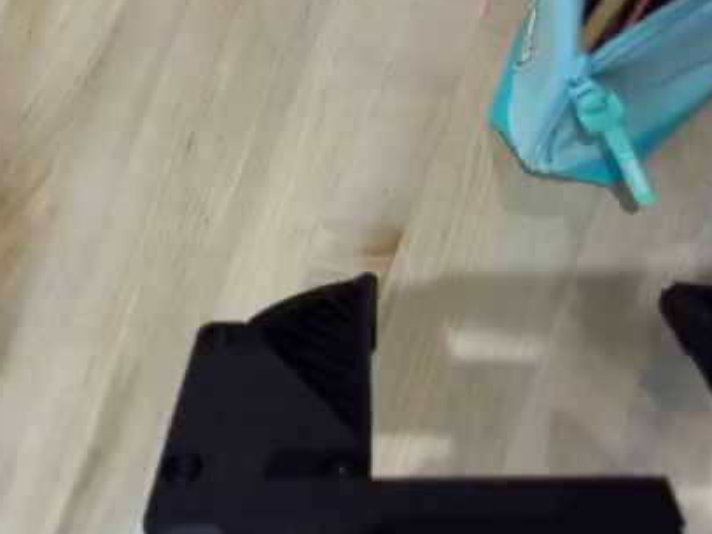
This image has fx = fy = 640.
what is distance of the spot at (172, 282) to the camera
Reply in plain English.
About 38.8 cm.

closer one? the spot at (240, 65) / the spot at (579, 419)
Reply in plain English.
The spot at (579, 419) is closest.

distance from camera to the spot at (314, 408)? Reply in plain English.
Roughly 13.8 cm from the viewpoint.

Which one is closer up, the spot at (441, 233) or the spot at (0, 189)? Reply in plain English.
The spot at (441, 233), by the look of it.

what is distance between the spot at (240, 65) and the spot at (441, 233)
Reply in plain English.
16.3 cm or so.

